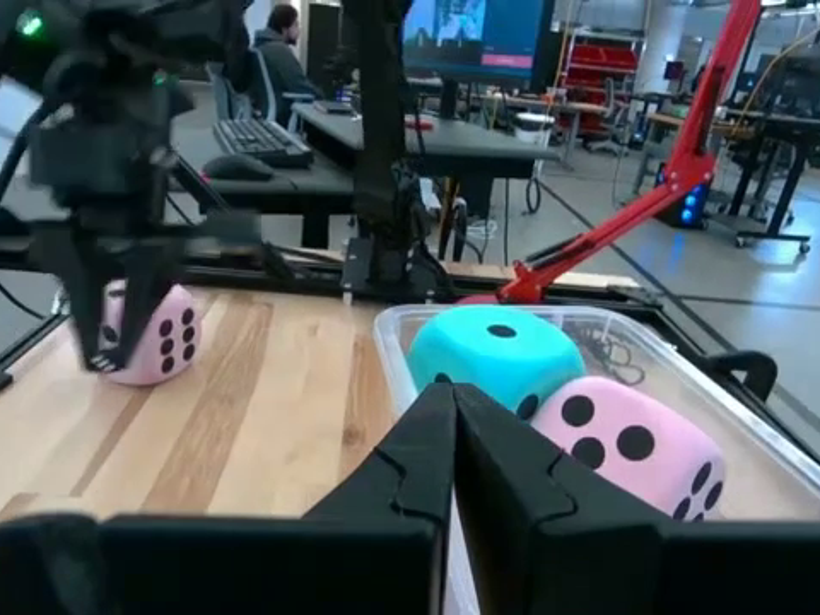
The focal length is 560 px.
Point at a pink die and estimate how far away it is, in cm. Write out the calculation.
Position in the image: (627, 436)
Edge pixels: (553, 393), (720, 493)
Apparent size = sqrt((720 - 553)^2 + (493 - 393)^2) = 195 px
True size: about 9.2 cm
Distance = focal length * true size / apparent size = 560 * 9.2 / 195 = 26.4 cm
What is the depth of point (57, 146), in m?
0.299
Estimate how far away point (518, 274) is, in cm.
64.3
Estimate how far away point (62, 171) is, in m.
0.301
